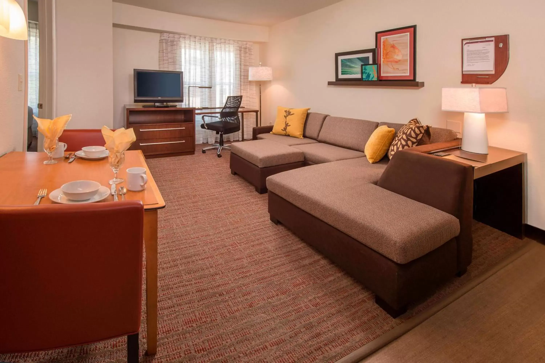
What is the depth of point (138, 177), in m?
1.353
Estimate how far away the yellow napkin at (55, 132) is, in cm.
180.3
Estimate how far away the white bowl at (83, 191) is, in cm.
125.7
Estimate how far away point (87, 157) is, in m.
1.936
